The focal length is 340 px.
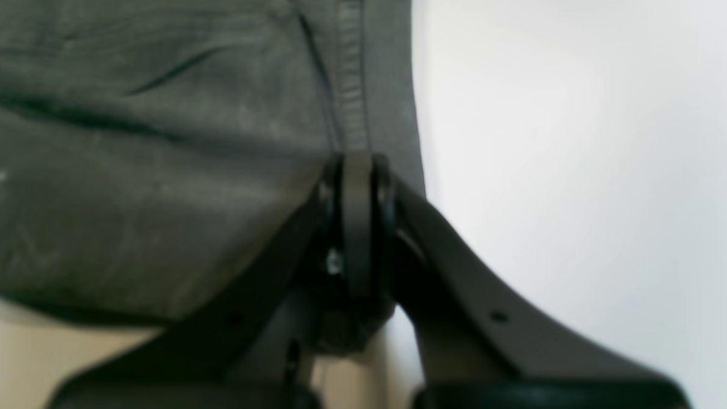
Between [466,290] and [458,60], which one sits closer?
[466,290]

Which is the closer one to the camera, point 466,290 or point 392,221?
point 466,290

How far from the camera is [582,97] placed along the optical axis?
0.138m

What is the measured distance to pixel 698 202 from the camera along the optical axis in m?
0.144

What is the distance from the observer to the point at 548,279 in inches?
5.07

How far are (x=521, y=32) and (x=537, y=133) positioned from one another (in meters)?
0.043

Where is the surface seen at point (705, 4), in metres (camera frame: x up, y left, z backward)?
(0.096, -0.163, -0.157)

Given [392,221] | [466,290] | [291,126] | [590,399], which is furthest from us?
[291,126]

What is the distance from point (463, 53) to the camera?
0.132m

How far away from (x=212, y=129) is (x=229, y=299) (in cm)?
8.4

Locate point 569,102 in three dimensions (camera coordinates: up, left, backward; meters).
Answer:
(0.042, -0.085, -0.137)

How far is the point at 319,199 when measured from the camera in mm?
93

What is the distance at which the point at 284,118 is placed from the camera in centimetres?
12.5

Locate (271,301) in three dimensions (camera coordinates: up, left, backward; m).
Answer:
(-0.018, 0.017, -0.062)

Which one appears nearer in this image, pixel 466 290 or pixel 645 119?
pixel 466 290

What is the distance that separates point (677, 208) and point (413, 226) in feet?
0.443

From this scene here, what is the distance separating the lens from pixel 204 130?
0.411 ft

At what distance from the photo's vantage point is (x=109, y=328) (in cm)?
12.1

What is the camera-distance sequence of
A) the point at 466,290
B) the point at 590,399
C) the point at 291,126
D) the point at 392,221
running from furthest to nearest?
the point at 291,126
the point at 392,221
the point at 466,290
the point at 590,399

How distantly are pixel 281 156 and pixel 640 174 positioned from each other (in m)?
0.148

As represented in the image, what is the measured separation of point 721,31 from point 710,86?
3.1 cm

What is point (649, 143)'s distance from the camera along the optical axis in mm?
143
